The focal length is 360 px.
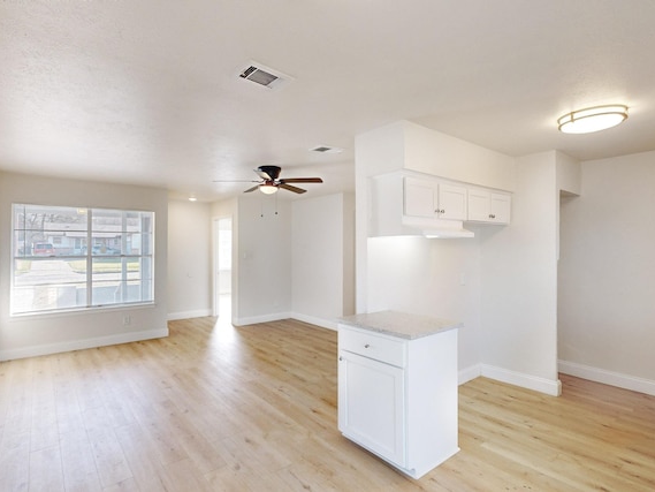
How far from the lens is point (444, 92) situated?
2.38 metres

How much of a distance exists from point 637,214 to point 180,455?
194 inches

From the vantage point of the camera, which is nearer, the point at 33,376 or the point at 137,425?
the point at 137,425

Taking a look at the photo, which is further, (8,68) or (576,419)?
(576,419)

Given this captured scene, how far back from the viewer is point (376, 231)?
10.1ft

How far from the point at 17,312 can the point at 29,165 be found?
6.82ft

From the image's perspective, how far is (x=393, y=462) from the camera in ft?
7.90

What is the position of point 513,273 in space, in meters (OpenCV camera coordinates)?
(2.08, 0.31, 4.01)

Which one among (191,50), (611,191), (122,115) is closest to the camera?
(191,50)

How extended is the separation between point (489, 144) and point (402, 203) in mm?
1359

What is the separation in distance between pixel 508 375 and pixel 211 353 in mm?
3870

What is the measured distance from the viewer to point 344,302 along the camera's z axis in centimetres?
647

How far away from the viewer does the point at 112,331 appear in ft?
18.6

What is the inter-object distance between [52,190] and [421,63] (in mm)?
5481

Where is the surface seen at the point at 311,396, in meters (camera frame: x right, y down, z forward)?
(-0.16, 1.54, 3.68)

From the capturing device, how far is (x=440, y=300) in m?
3.76

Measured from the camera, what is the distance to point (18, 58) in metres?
1.93

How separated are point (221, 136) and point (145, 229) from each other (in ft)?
11.9

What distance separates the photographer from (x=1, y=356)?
4.77 m

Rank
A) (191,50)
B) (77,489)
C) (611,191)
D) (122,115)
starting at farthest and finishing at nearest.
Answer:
(611,191) > (122,115) > (77,489) > (191,50)

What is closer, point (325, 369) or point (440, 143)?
point (440, 143)

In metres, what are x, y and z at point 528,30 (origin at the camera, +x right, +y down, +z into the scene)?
(0.95, -1.01, 1.69)

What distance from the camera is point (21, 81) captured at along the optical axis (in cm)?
220
